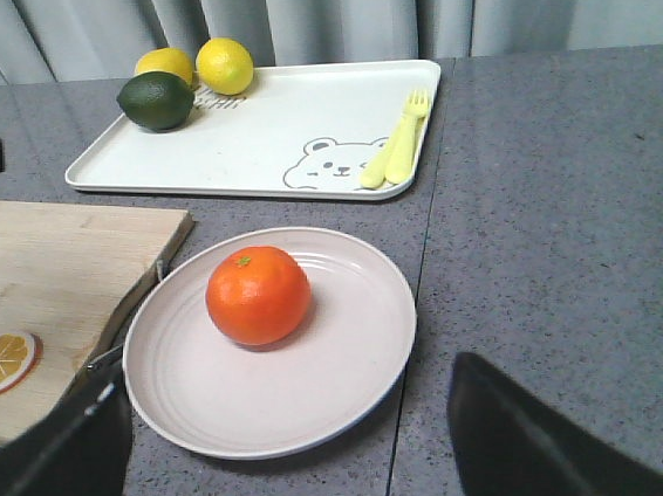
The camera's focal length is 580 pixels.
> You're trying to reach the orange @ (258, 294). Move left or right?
Left.
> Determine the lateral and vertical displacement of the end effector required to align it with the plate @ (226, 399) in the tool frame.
Left by 0.042 metres, then down by 0.152 metres.
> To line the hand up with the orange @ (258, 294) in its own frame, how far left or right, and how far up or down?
Left by 0.022 metres, then down by 0.088 metres.
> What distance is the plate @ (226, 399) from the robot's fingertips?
0.266 metres.
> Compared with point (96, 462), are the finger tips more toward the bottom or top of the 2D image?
Top.
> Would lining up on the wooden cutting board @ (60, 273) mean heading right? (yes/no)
No.
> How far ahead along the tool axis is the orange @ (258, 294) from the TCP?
0.236 metres.
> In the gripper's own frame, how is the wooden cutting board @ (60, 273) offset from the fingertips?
Left by 0.195 metres, then down by 0.123 metres, then forward by 0.351 metres.
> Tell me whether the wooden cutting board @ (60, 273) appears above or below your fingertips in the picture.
Above.
